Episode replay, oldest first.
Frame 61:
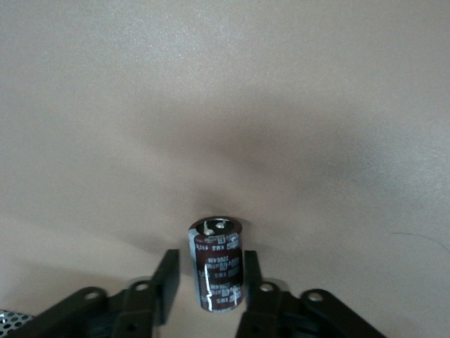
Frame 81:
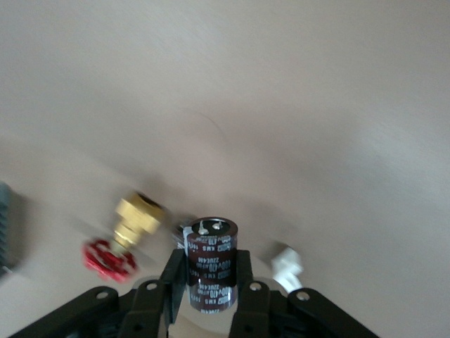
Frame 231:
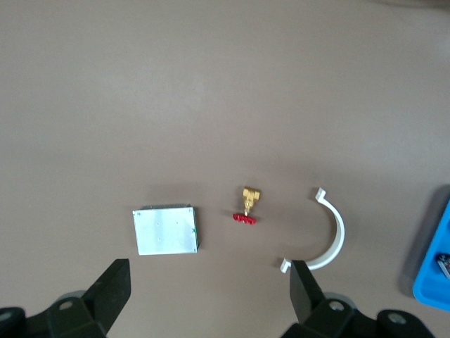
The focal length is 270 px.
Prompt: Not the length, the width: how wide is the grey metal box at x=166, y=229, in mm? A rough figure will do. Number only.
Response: 136

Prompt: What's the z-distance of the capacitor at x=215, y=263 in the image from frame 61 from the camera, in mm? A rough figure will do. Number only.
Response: 139

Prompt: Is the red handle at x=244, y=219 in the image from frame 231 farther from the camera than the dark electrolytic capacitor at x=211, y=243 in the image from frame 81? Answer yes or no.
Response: yes

